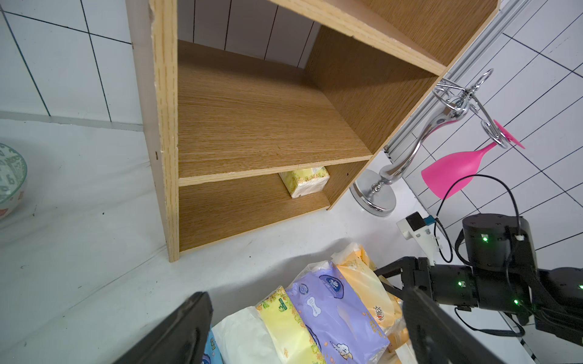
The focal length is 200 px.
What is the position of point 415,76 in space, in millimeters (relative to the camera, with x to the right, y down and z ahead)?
(163, -142, 291)

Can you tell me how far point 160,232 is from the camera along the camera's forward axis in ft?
0.994

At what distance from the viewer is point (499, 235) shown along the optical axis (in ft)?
0.804

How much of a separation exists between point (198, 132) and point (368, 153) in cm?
26.8

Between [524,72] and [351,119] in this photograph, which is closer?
[351,119]

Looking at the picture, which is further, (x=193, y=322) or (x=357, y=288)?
(x=357, y=288)

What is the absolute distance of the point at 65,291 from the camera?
0.230 metres

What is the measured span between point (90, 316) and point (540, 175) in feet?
2.928

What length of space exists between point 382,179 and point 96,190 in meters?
0.565

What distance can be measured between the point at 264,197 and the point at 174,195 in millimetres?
213

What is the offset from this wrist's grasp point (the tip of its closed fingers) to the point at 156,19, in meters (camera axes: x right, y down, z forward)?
(-0.071, -0.125, 0.004)

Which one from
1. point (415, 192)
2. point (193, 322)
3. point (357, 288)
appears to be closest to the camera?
point (193, 322)

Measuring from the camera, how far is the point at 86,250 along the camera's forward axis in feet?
0.843

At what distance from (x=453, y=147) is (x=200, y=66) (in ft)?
2.427

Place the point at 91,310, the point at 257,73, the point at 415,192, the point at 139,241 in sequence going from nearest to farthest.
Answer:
the point at 91,310
the point at 139,241
the point at 257,73
the point at 415,192

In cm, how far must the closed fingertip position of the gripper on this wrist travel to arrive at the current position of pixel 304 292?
21.5

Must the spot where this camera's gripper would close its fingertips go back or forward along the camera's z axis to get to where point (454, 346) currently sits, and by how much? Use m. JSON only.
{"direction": "back", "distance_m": 0.033}

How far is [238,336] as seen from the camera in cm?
22.4

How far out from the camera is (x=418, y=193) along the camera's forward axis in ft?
2.487

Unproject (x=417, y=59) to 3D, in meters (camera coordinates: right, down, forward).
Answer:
(0.126, -0.125, 0.220)

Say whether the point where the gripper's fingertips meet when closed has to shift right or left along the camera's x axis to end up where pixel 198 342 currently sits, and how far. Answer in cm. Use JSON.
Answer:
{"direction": "left", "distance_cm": 4.4}

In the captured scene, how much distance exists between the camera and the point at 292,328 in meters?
0.255

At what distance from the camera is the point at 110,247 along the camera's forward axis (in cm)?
26.8

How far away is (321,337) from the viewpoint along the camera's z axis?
0.859 ft

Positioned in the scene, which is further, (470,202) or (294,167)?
(470,202)

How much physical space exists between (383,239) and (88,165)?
581mm

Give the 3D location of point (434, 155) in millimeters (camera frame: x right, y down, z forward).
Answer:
(463, -91, 709)
